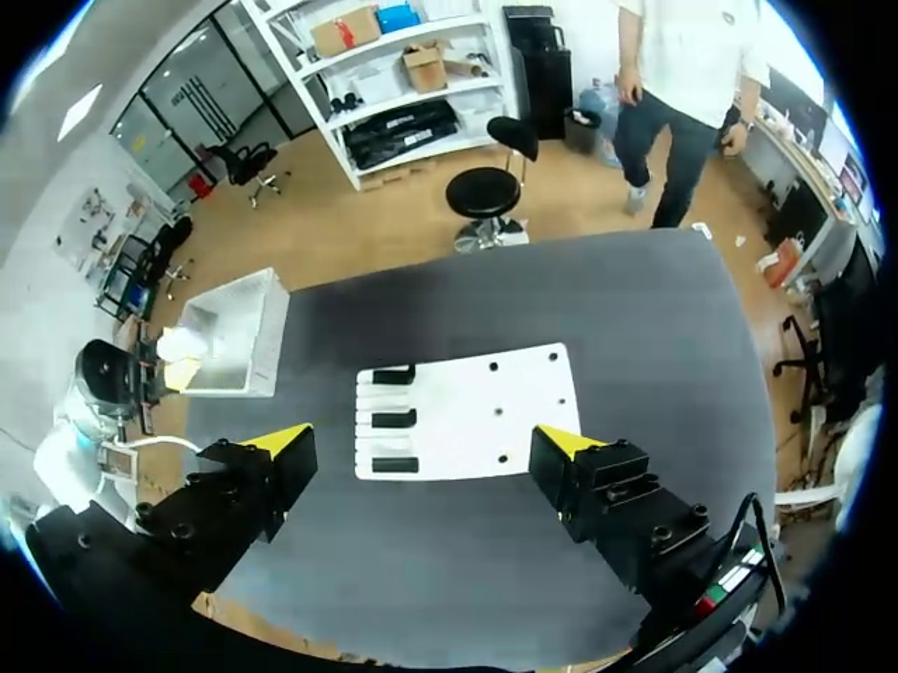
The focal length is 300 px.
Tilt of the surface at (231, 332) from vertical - 89°
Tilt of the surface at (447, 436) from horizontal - 1°
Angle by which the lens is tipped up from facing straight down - 27°
